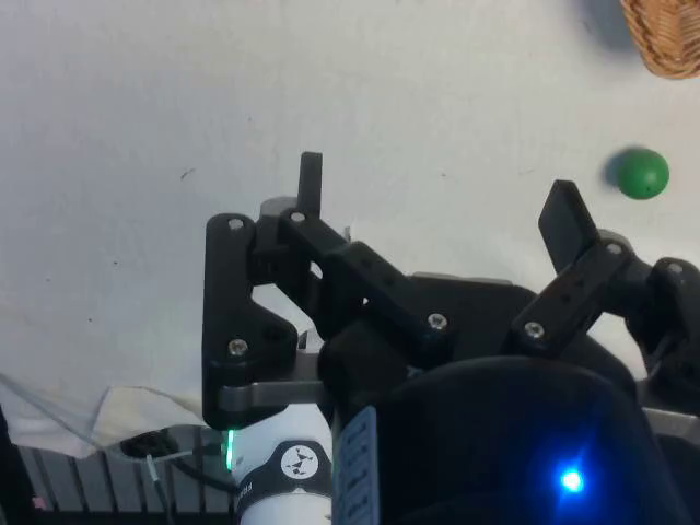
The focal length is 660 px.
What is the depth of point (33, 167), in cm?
57.0
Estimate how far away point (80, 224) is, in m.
0.613
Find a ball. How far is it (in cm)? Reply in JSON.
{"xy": [639, 173], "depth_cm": 56.4}
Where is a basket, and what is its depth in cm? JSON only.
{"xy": [666, 37], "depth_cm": 47.0}
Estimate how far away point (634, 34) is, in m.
0.454
